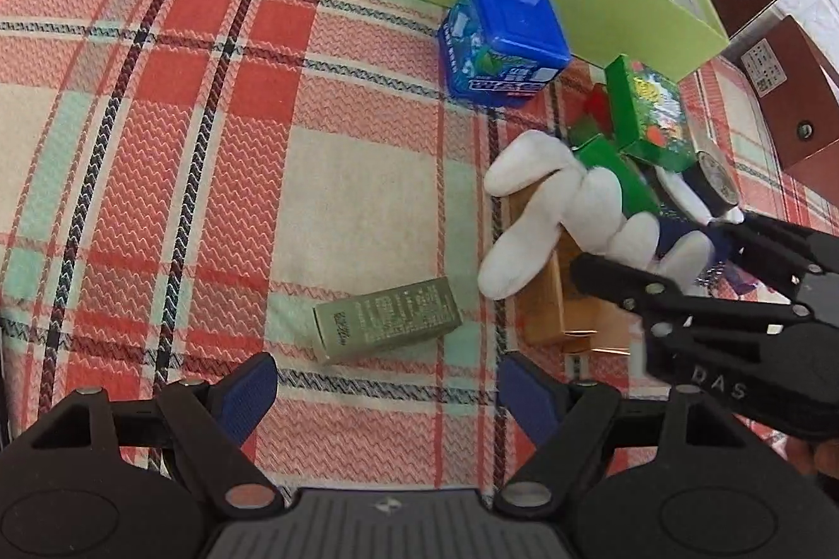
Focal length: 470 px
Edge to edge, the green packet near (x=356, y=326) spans 2.3 cm.
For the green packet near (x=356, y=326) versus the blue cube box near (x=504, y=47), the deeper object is the blue cube box.
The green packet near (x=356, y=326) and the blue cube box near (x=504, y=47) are 15.1 cm apart.
